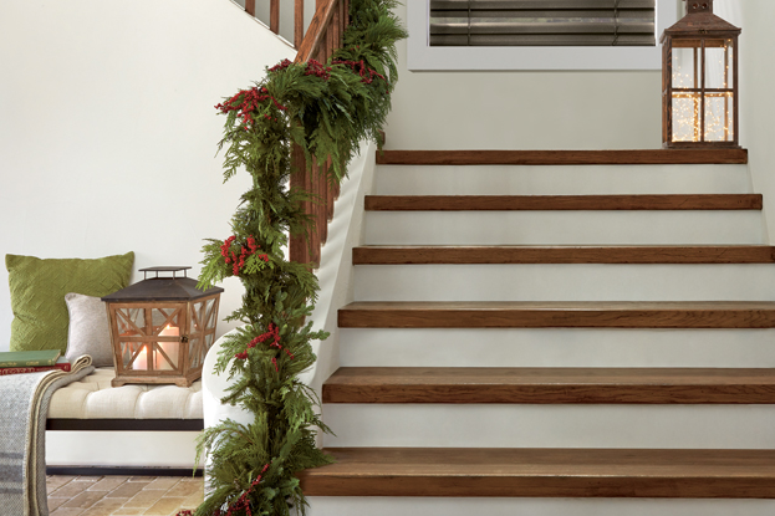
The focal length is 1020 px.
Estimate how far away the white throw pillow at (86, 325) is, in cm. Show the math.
Edge pixels: (96, 296), (97, 367)
Real size ≈ 30.3 cm
Size in the image = sqrt((97 - 96)^2 + (367 - 296)^2) = 71 px
Depth = focal length * real size / size in the image = 1020 * 30.3 / 71 = 435.3 cm
